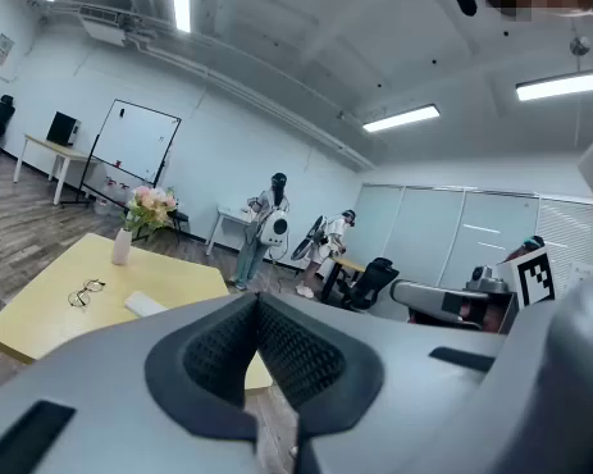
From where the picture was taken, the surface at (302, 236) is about four hundred forty-eight centimetres away.
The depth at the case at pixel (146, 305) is forty-four centimetres.
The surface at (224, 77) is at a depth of two hundred forty-nine centimetres.
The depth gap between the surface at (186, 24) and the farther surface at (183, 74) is one hundred nineteen centimetres.
